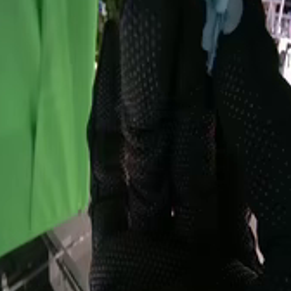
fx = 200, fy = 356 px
Input: Does point column 54, row 174 lie beyond 100 inches of the camera? Write 1 for yes and 0 for no.
Output: 0
Input: How far does point column 85, row 153 lie from the point of view of this shot? Answer in a sentence.
Output: The camera is separated from point column 85, row 153 by 47.6 inches.
Input: Give me the range from the camera to point column 28, row 23. Answer in a sentence.
Output: Point column 28, row 23 lies at roughly 33.7 inches from the camera.
Input: Say how far point column 35, row 212 is from point column 66, row 7. Answer in a sentence.
Output: The vector from point column 35, row 212 to point column 66, row 7 has a length of 24.9 inches.
Input: Check whether the distance from the camera to point column 58, row 115 is below 100 inches. Write 1 for yes and 0 for no.
Output: 1
Input: Estimate the camera's range to point column 35, row 212. Tell me briefly.
Output: Point column 35, row 212 sits 43.7 inches from the camera.
Input: Please give distance of point column 54, row 174 from point column 58, row 115. Answer in a sentence.
Output: The estimated distance from point column 58, row 115 to point column 54, row 174 is 7.8 inches.
